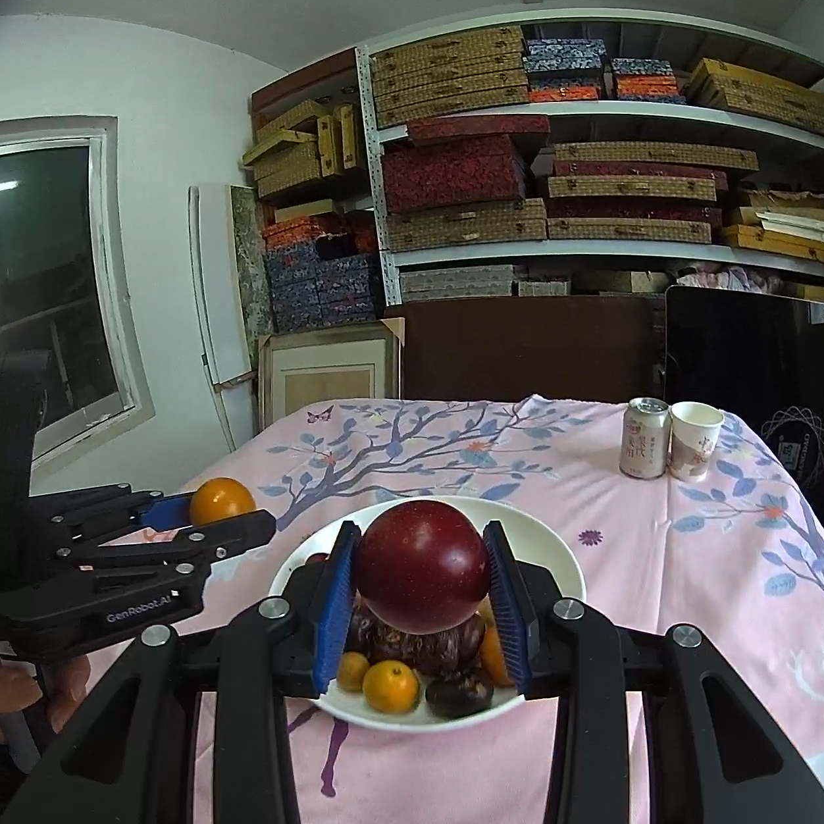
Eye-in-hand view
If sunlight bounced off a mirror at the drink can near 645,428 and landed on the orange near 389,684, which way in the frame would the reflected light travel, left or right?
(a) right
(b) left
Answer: (b) left
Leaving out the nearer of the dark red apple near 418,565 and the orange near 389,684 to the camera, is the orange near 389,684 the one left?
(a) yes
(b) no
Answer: (a) yes
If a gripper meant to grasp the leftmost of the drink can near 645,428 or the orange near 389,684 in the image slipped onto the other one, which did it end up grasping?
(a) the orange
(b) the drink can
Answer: (b) the drink can
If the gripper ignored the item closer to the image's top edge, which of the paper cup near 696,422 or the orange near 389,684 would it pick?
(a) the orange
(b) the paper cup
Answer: (a) the orange
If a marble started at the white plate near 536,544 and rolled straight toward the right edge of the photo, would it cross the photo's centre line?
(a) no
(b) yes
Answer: (a) no
